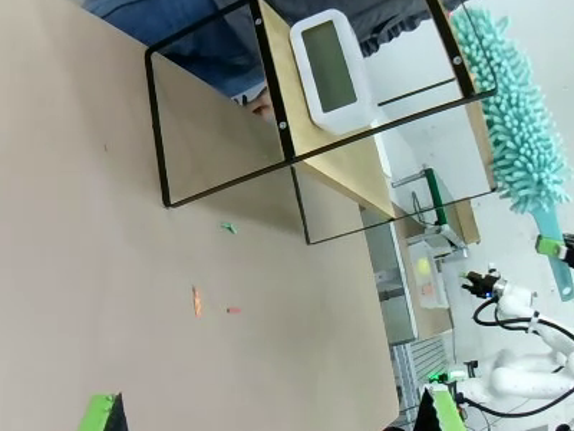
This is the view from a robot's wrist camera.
depth of the point at (26, 423) Answer: Depth: 31.9 centimetres.
Next: the point at (105, 352) or the point at (475, 262), which is closer to the camera? Answer: The point at (105, 352) is closer to the camera.
Find the depth of the point at (266, 160). Answer: It's 84.4 centimetres away.
